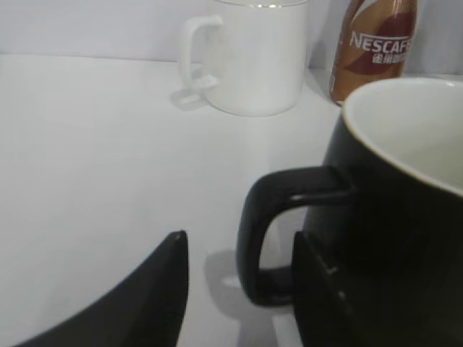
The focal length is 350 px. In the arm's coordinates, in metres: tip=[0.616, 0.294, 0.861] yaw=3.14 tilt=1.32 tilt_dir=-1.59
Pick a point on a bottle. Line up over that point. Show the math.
Bottle: pixel (378, 27)
Spot straight below the gripper: (238, 255)
Gap right in the image ≈ 0.107 m
Gap up in the image ≈ 0.202 m
Image right, in the arm's axes = (cos(yaw), sin(yaw)) = (cos(3.14), sin(3.14)) = (-1.000, 0.002)
Image up, in the arm's axes = (-sin(yaw), cos(yaw)) = (-0.002, -1.000)
Move = gap right × image right + gap up × image up = 0.107 × (-1.000, 0.002) + 0.202 × (-0.002, -1.000) = (-0.107, -0.202) m
Target = tip + move = (0.616, 0.294) + (-0.107, -0.202) = (0.509, 0.092) m
Distance to move = √((-0.107)² + (-0.202)²) = 0.229 m
Lined up before the move (within 0.02 m)? 0.229 ≥ 0.02, so no
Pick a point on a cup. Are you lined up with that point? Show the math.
Cup: pixel (256, 40)
Spot straight below the gripper: (238, 255)
Gap right in the image ≈ 0.014 m
Gap up in the image ≈ 0.186 m
Image right, in the arm's axes = (cos(yaw), sin(yaw)) = (cos(3.14), sin(3.14)) = (-1.000, 0.002)
Image up, in the arm's axes = (-sin(yaw), cos(yaw)) = (-0.002, -1.000)
Move = gap right × image right + gap up × image up = 0.014 × (-1.000, 0.002) + 0.186 × (-0.002, -1.000) = (-0.014, -0.186) m
Target = tip + move = (0.616, 0.294) + (-0.014, -0.186) = (0.602, 0.108) m
Distance to move = √((-0.014)² + (-0.186)²) = 0.187 m
Lined up (within 0.02 m)? 0.187 ≥ 0.02, so no
